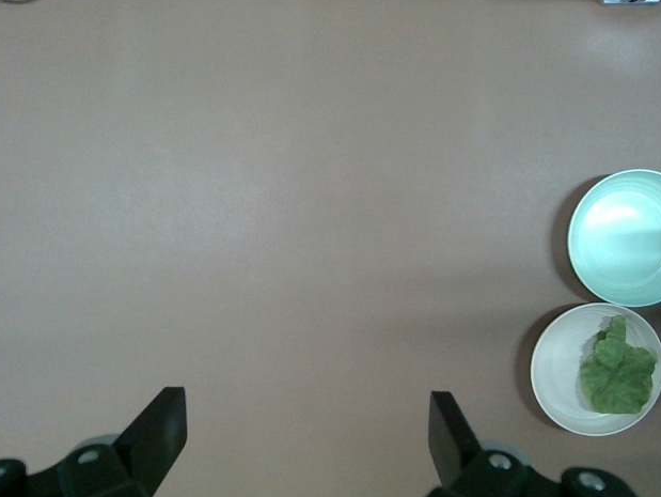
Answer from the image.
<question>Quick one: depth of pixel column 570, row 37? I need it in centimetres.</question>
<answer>60.2 cm</answer>
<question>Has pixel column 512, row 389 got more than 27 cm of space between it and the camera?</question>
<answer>Yes</answer>
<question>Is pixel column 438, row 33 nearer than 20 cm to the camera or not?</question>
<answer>No</answer>
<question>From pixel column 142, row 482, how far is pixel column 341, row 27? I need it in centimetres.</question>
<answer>62.1 cm</answer>
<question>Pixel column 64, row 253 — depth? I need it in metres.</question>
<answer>0.607 m</answer>
